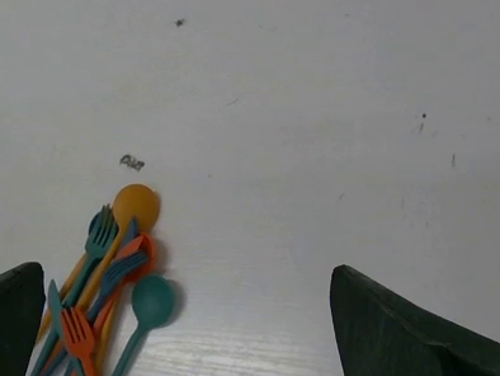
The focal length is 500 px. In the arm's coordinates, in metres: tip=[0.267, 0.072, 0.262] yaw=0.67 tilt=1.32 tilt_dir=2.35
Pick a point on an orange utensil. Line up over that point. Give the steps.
Orange utensil: at (79, 335)
Spot straight below the gripper: (326, 370)
Error right in the picture ≈ -0.198 m
Error up in the picture ≈ 0.032 m
Picture right, in the arm's axes = (cos(yaw), sin(yaw)) = (cos(0.67), sin(0.67)) = (0.784, 0.621)
Picture up, in the arm's axes = (-sin(yaw), cos(yaw)) = (-0.621, 0.784)
Move = error right * picture right + error up * picture up = -0.198 * (0.784, 0.621) + 0.032 * (-0.621, 0.784) = (-0.175, -0.098) m
New position = tip + move = (0.267, 0.072) + (-0.175, -0.098) = (0.092, -0.026) m
Distance to move = sqrt((-0.175)^2 + (-0.098)^2) = 0.201 m
Lined up to begin with (within 0.02 m)? 0.201 >= 0.02, so no
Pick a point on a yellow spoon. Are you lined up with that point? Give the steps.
Yellow spoon: at (135, 201)
Spot straight below the gripper: (326, 370)
Error right in the picture ≈ -0.149 m
Error up in the picture ≈ 0.146 m
Picture right, in the arm's axes = (cos(yaw), sin(yaw)) = (cos(0.67), sin(0.67)) = (0.784, 0.621)
Picture up, in the arm's axes = (-sin(yaw), cos(yaw)) = (-0.621, 0.784)
Move = error right * picture right + error up * picture up = -0.149 * (0.784, 0.621) + 0.146 * (-0.621, 0.784) = (-0.207, 0.022) m
New position = tip + move = (0.267, 0.072) + (-0.207, 0.022) = (0.060, 0.094) m
Distance to move = sqrt((-0.207)^2 + 0.022^2) = 0.208 m
Lined up (within 0.02 m)? 0.208 >= 0.02, so no
